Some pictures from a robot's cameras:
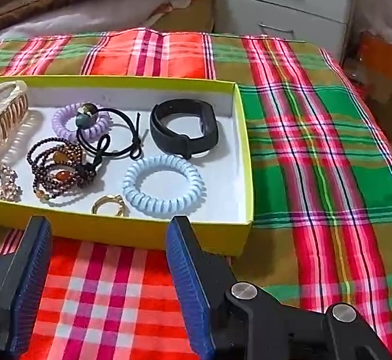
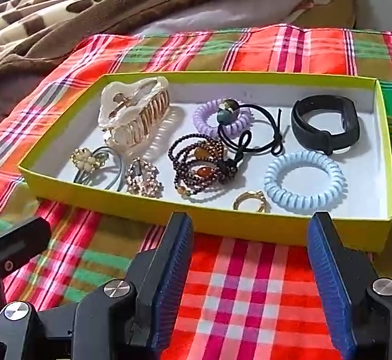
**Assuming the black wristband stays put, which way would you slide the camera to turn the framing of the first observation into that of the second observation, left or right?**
left

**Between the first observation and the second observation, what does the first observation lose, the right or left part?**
left

